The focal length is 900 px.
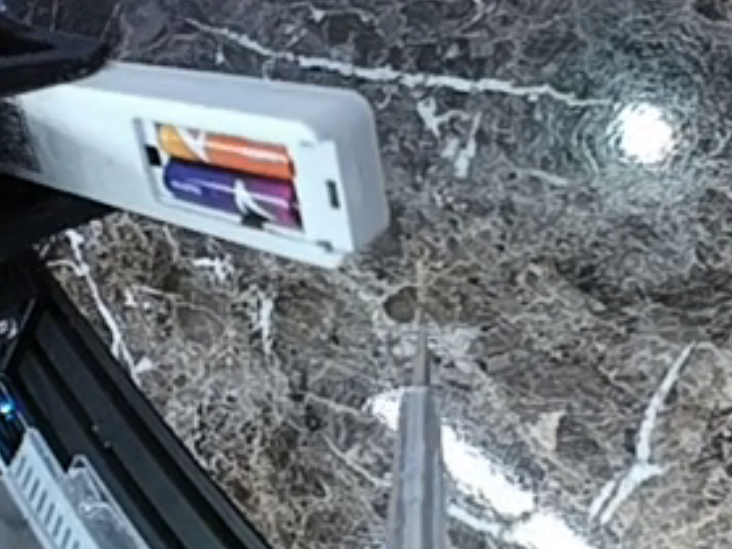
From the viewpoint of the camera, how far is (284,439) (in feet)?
1.328

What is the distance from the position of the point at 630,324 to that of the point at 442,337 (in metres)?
0.081

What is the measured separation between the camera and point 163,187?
8.60 inches

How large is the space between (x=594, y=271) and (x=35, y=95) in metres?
0.203

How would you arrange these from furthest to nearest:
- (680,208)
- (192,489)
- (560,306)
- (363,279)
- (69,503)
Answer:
1. (69,503)
2. (192,489)
3. (363,279)
4. (560,306)
5. (680,208)

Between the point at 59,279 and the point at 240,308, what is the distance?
0.168m

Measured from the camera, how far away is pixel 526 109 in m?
0.354

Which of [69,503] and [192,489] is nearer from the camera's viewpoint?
[192,489]

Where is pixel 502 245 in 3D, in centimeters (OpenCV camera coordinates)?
(5.4, -1.1, 35.1)

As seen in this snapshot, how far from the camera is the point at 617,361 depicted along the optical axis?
31.4cm

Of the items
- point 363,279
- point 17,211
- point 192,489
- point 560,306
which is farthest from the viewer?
point 192,489

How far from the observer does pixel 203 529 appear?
0.427m

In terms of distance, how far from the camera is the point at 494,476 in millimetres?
337

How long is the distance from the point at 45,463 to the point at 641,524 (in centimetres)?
36.2

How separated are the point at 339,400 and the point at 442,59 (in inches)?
6.10

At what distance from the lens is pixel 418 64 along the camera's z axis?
39.2cm

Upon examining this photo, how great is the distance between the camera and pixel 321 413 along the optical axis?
0.394 meters

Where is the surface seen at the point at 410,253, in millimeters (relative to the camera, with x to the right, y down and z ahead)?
(19, -9, 378)

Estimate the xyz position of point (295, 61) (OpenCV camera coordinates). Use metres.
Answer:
(-0.036, -0.106, 0.442)

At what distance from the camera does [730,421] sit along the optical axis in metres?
0.284

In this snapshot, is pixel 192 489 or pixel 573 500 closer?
pixel 573 500

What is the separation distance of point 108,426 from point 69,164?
276mm

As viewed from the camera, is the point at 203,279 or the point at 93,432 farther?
the point at 93,432
